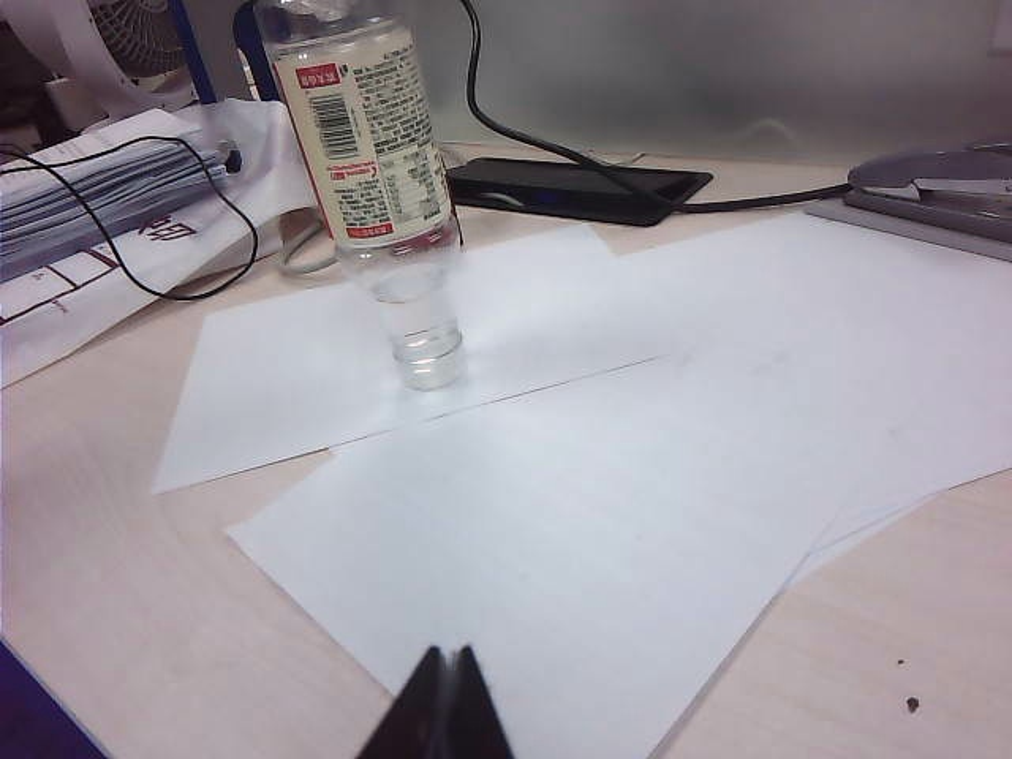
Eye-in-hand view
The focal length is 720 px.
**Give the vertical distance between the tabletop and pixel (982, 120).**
1.5 inches

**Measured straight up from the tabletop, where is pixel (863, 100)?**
1.9 inches

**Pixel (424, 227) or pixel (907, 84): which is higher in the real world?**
pixel (424, 227)

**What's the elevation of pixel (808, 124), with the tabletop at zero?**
1.2 inches

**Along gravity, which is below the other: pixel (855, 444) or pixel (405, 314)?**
pixel (855, 444)

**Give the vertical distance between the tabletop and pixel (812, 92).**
2.1 inches

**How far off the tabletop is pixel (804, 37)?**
3.8 inches

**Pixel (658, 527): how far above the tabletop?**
0.0 inches

